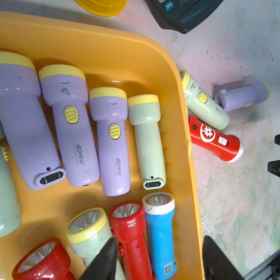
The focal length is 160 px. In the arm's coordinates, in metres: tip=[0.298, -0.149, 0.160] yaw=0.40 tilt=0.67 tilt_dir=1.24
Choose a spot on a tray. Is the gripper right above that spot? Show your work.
Tray: at (110, 48)
Where the gripper would land: (118, 195)
Error right in the picture ≈ -0.013 m
Error up in the picture ≈ 0.155 m
Picture right, in the arm's axes = (cos(yaw), sin(yaw)) = (cos(0.40), sin(0.40)) = (0.921, 0.389)
Picture up, in the arm's axes = (-sin(yaw), cos(yaw)) = (-0.389, 0.921)
Move = error right × picture right + error up × picture up = -0.013 × (0.921, 0.389) + 0.155 × (-0.389, 0.921) = (-0.072, 0.138) m
Goal = tip + move = (0.298, -0.149) + (-0.072, 0.138) = (0.226, -0.011) m
Distance to move = √((-0.072)² + 0.138²) = 0.156 m
Lined up (within 0.02 m)? 0.156 ≥ 0.02, so no
